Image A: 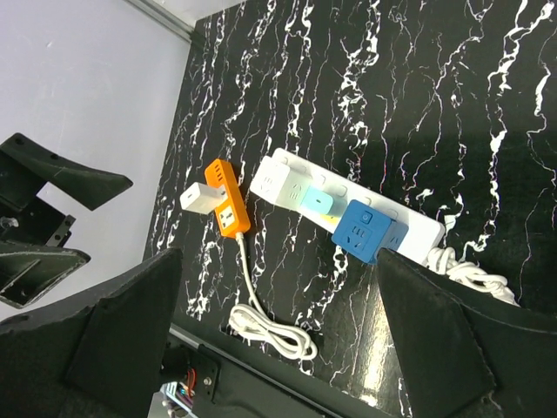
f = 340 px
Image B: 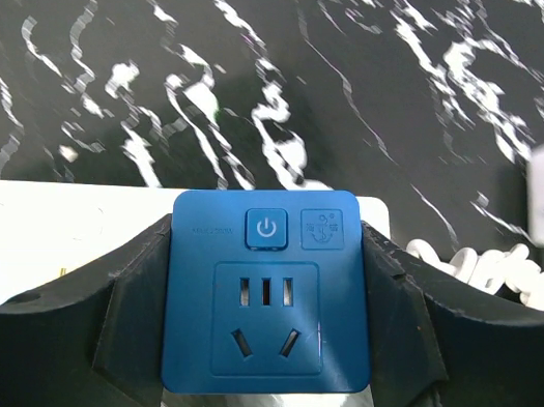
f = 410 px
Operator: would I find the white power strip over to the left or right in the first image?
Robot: Right.
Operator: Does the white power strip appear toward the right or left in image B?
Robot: Left.
